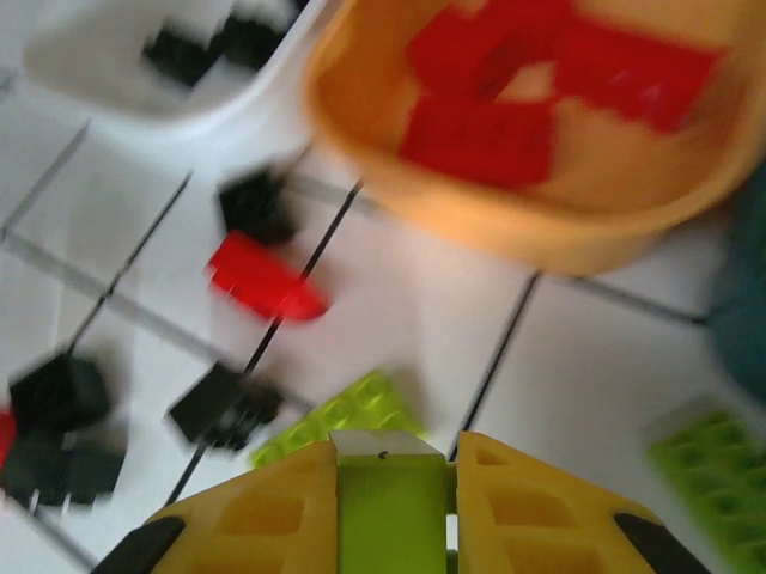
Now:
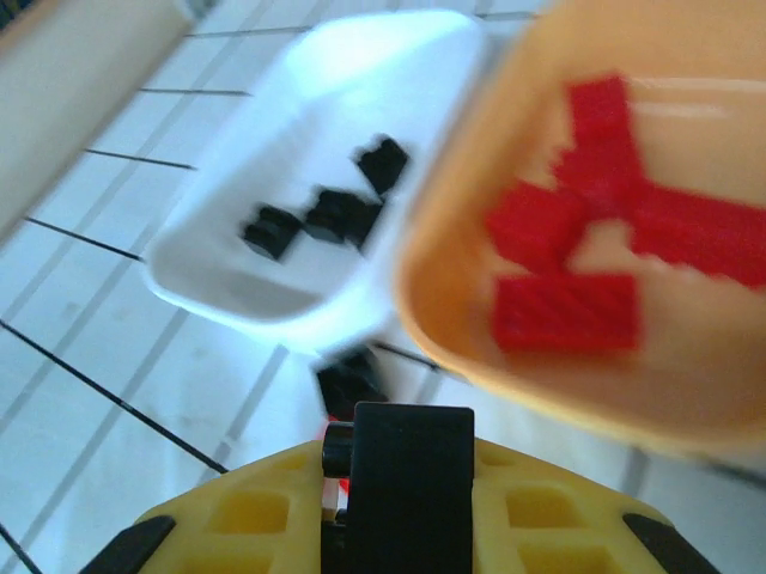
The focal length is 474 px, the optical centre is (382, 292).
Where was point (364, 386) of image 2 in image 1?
[268, 207]
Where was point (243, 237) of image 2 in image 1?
[146, 51]
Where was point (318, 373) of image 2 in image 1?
[221, 195]
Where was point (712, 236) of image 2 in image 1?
[629, 68]
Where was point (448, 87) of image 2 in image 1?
out of view
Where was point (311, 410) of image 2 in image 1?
[215, 239]
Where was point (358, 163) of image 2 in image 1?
out of view
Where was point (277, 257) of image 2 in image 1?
[185, 83]
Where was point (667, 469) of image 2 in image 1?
[553, 291]
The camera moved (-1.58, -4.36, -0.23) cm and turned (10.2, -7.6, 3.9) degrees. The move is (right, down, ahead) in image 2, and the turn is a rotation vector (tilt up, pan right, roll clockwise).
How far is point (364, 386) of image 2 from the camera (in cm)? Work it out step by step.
In image 1: (268, 207)
Lens distortion: small
Without the rotation = (268, 207) rotated by (-10.2, 7.6, -3.9) degrees = (332, 299)
Parallax in y = 299 - 386 = -87 px
Pixels from centre = 299 - 292 = 7 px
Depth = (focal length * move down - pixels from centre * move ahead) / parallax = (474 * (-4.36) - 7 * (-0.23)) / (-87) = (-2066.64 - (-1.61)) / (-87) = -2065.03 / (-87) = 23.7 cm
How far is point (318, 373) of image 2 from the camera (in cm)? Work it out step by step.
In image 1: (221, 195)
Lens distortion: small
Without the rotation = (221, 195) rotated by (-10.2, 7.6, -3.9) degrees = (288, 291)
Parallax in y = 291 - 373 = -82 px
Pixels from centre = 291 - 292 = -1 px
Depth = (focal length * move down - pixels from centre * move ahead) / parallax = (474 * (-4.36) - (-1) * (-0.23)) / (-82) = (-2066.64 - 0.23) / (-82) = -2066.87 / (-82) = 25.2 cm
